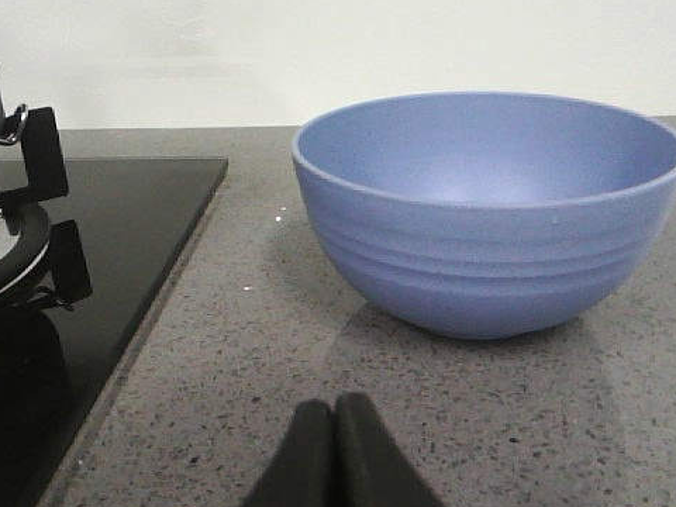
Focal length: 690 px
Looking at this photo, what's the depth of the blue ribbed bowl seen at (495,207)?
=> 0.205m
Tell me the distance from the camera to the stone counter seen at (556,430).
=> 0.225m
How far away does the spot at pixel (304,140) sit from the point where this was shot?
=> 0.286m
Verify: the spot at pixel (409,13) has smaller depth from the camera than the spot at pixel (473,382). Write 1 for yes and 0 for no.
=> 0
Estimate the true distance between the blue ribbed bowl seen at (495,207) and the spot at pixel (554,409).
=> 0.077m
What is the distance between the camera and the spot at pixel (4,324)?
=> 0.285m
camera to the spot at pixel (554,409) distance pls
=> 0.235m
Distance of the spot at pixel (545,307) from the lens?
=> 0.232m
